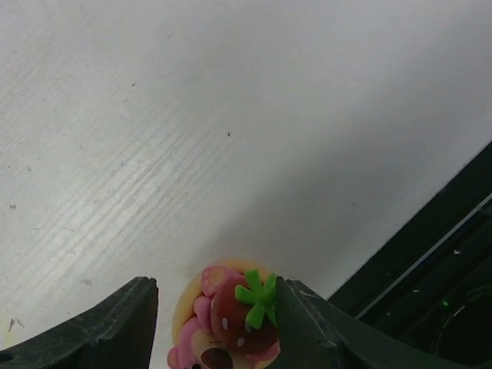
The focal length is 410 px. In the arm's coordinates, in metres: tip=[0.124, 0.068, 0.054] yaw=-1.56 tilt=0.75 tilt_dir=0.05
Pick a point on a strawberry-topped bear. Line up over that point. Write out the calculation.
Strawberry-topped bear: at (225, 337)
Going straight down, the gripper lands at: (215, 243)
Offset right in the image ≈ 0.006 m
Offset up in the image ≈ -0.032 m
Image right, in the arm's axes = (cos(yaw), sin(yaw)) = (cos(-1.56), sin(-1.56)) = (0.011, -1.000)
Image up, in the arm's axes = (-sin(yaw), cos(yaw)) = (1.000, 0.011)
Move = offset right × image right + offset up × image up = 0.006 × (0.011, -1.000) + (-0.032) × (1.000, 0.011) = (-0.032, -0.006) m
New position = tip + move = (0.124, 0.068) + (-0.032, -0.006) = (0.092, 0.062) m
Distance to move = √((-0.032)² + (-0.006)²) = 0.033 m
Lined up before moving (within 0.02 m)? 0.033 ≥ 0.02, so no
